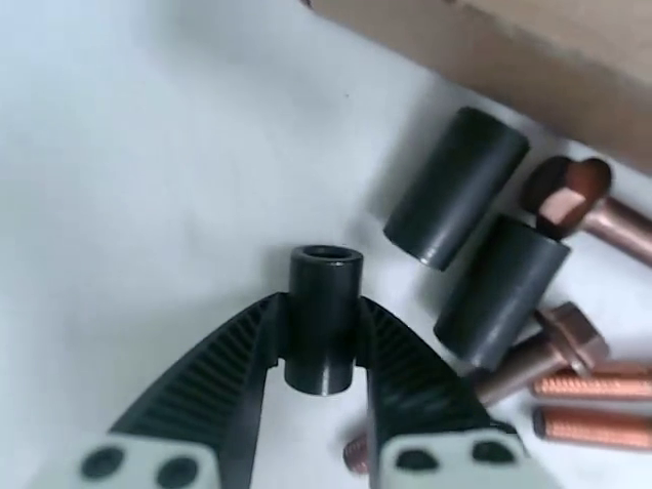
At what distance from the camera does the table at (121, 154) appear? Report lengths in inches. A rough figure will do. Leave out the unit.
5
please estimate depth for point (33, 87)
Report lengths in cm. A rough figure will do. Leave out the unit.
12
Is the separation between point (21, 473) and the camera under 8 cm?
No
